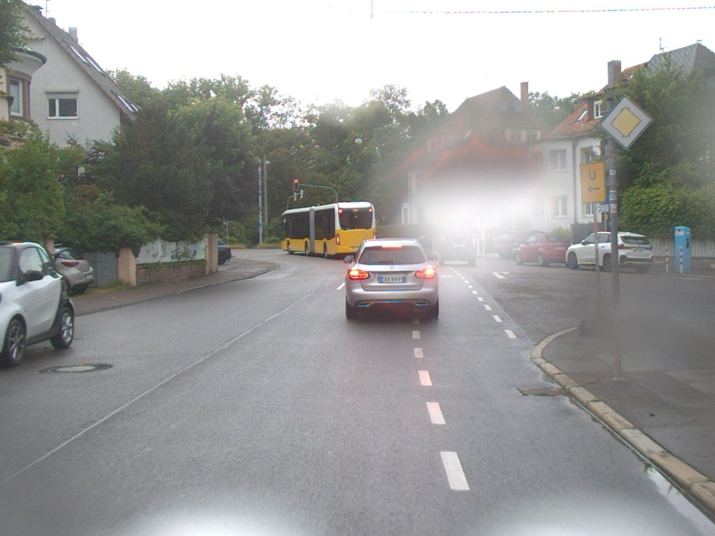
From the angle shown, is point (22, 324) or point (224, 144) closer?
point (22, 324)

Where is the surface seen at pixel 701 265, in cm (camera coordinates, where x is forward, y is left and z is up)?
(3536, -1464, 11)

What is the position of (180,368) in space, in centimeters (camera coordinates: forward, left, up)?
(1024, 211, -115)

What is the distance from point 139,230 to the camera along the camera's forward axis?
28872 millimetres

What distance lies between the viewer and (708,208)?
34294 mm

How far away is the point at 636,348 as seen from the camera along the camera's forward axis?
1163cm

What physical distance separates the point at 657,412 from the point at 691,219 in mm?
29908

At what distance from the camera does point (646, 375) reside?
9.48 m

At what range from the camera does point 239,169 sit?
36.8 metres

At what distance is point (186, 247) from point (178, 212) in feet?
7.53

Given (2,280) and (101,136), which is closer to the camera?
(2,280)

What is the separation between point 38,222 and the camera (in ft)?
68.2

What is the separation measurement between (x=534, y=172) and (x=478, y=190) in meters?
8.13

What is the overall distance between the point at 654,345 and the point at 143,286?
2157cm

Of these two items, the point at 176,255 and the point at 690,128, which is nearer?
the point at 176,255

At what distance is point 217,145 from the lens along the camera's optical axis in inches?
1414

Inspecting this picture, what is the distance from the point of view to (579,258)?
119 ft

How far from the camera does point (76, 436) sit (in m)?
6.85

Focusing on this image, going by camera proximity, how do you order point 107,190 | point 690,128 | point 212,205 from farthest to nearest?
point 690,128
point 212,205
point 107,190

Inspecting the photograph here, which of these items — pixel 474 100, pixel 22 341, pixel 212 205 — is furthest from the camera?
pixel 474 100

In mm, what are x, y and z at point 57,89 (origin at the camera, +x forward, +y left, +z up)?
(41390, 14507, 8279)

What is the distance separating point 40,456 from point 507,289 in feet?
58.9

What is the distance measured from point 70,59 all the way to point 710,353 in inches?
1463
